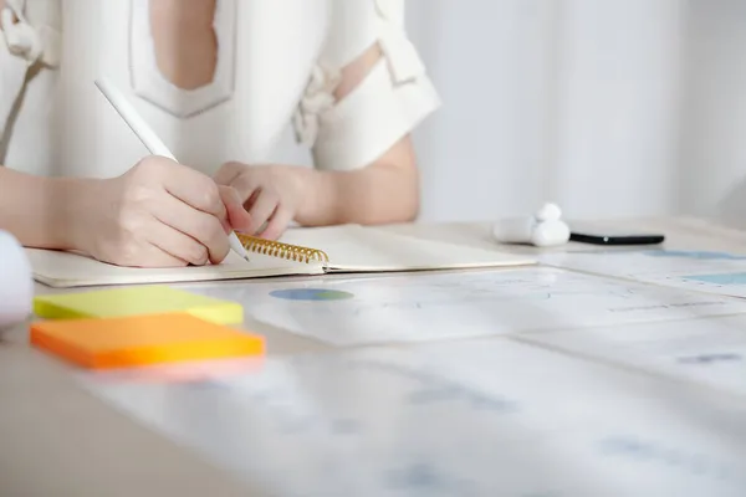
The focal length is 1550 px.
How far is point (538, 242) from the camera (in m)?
0.991
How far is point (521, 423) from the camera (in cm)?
55.1
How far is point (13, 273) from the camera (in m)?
0.622
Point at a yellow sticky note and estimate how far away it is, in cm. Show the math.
Location: (136, 303)
Edge pixels: (34, 303), (243, 308)
Size in pixels = √((243 - 34)² + (308 - 303)²) = 209 px
Physical size ≈ 9.1 cm
Distance from the camera = focal length × physical size / size in pixels = 1550 × 9.1 / 209 = 67.5 cm
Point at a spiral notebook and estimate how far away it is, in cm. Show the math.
Location: (284, 259)
Edge pixels: (34, 270), (530, 259)
Size in pixels = √((530 - 34)² + (270 - 259)²) = 496 px
Physical size ≈ 27.7 cm
Distance from the camera = focal length × physical size / size in pixels = 1550 × 27.7 / 496 = 86.6 cm
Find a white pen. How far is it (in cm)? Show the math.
Location: (149, 138)
Edge pixels: (100, 80), (248, 259)
Size in pixels = √((248 - 100)² + (259 - 80)²) = 232 px
Physical size ≈ 13.0 cm
Distance from the camera = focal length × physical size / size in pixels = 1550 × 13.0 / 232 = 86.9 cm
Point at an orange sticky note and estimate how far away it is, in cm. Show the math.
Location: (142, 341)
Edge pixels: (30, 338), (264, 343)
Size in pixels = √((264 - 30)² + (343 - 338)²) = 234 px
Physical size ≈ 9.2 cm
Distance from the camera = focal length × physical size / size in pixels = 1550 × 9.2 / 234 = 60.9 cm
